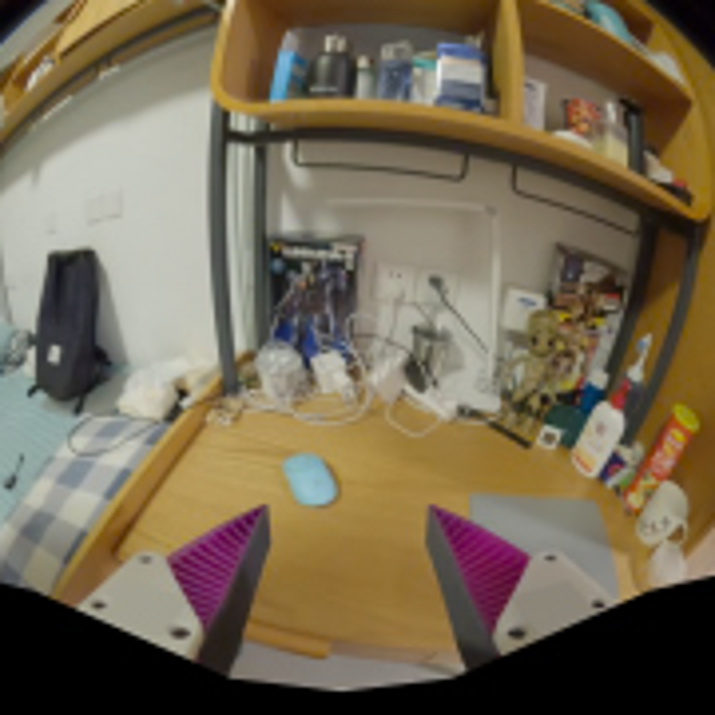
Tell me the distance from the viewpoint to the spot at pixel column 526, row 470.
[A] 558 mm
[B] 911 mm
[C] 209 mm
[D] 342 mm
A

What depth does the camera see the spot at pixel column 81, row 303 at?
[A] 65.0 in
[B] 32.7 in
B

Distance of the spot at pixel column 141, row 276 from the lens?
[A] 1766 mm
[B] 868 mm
B

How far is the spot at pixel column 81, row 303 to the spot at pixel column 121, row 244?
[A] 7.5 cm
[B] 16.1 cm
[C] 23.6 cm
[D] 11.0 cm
C

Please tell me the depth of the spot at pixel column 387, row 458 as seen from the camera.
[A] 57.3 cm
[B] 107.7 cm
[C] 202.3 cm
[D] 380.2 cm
A

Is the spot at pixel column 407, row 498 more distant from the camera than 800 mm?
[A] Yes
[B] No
B

